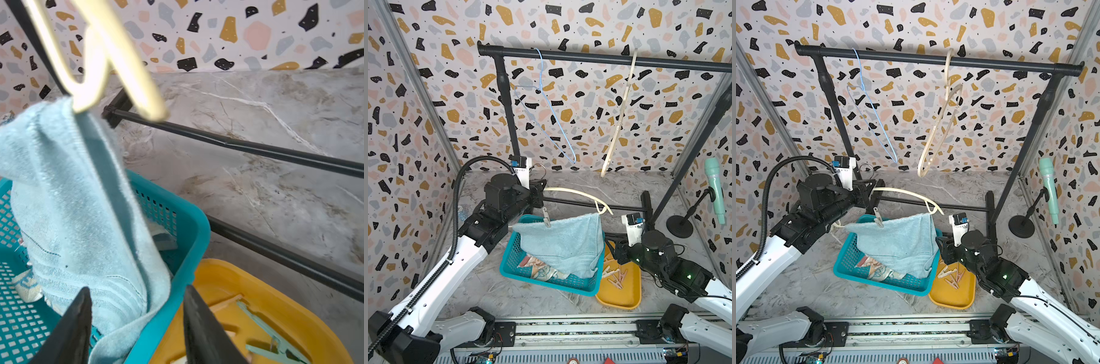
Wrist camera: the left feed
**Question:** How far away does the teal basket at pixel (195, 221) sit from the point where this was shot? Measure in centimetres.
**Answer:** Close to 23.6 centimetres.

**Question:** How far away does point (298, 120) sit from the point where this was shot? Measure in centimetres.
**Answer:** Close to 43.5 centimetres.

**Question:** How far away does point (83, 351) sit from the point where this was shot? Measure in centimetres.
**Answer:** Close to 7.4 centimetres.

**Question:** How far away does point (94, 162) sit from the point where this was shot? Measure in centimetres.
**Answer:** Close to 10.1 centimetres.

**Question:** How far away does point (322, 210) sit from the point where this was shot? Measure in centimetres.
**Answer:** Close to 34.0 centimetres.

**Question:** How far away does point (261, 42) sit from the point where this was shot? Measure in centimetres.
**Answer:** Close to 51.8 centimetres.

